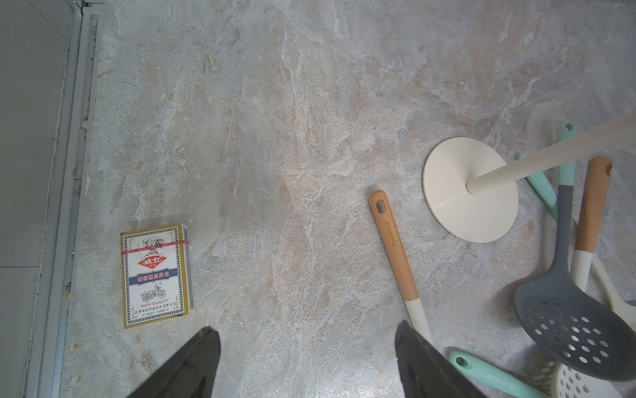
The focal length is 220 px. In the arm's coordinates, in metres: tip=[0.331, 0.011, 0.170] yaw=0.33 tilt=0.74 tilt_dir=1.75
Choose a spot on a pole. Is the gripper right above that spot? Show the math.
Pole: pixel (566, 150)
Going straight down, the gripper lands at: (290, 296)
Offset right in the image ≈ 0.231 m
Offset up in the image ≈ 0.119 m
Image right, in the arm's axes = (cos(yaw), sin(yaw)) = (cos(0.33), sin(0.33)) = (0.946, 0.324)
Image up, in the arm's axes = (-sin(yaw), cos(yaw)) = (-0.324, 0.946)
Move = offset right × image right + offset up × image up = 0.231 × (0.946, 0.324) + 0.119 × (-0.324, 0.946) = (0.180, 0.187) m
New position = tip + move = (0.331, 0.011) + (0.180, 0.187) = (0.511, 0.198) m
Distance to move = √(0.180² + 0.187²) = 0.260 m
Lined up (within 0.02 m)? 0.260 ≥ 0.02, so no
